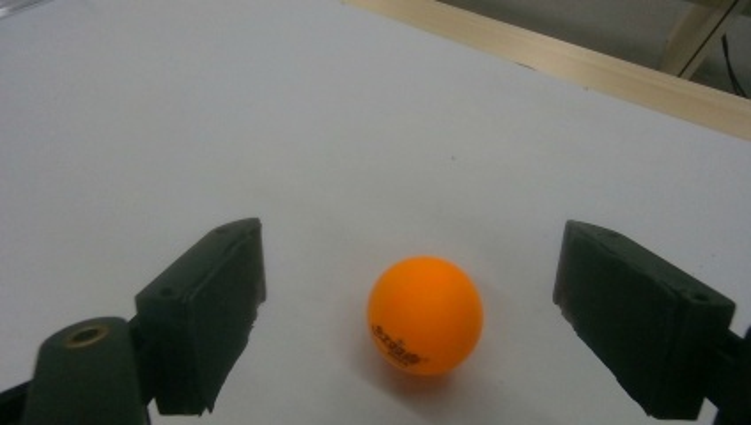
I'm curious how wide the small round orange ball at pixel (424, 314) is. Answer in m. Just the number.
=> 0.039
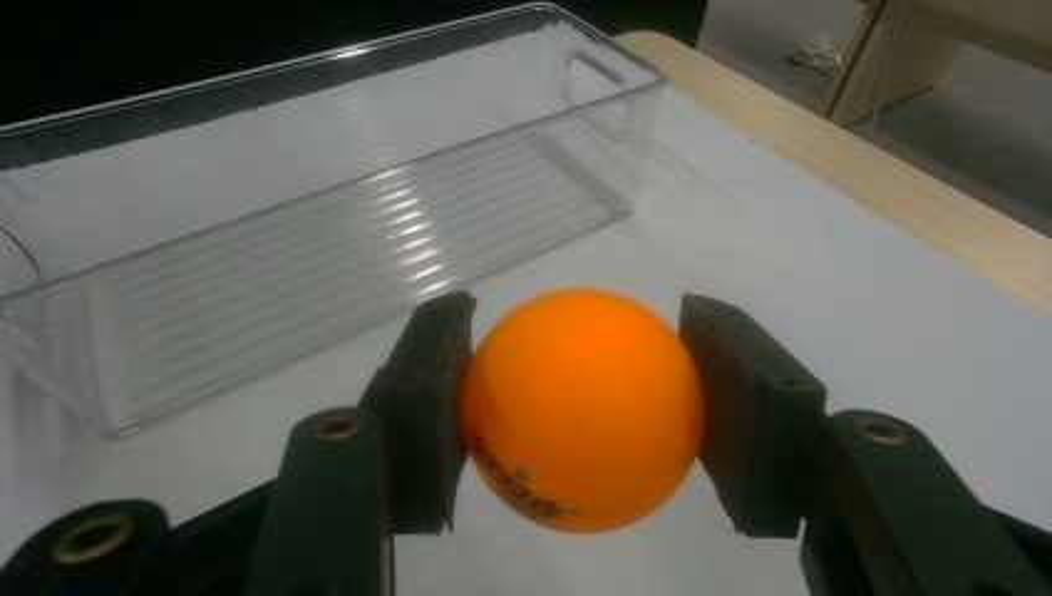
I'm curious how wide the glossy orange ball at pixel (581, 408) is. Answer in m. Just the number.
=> 0.037
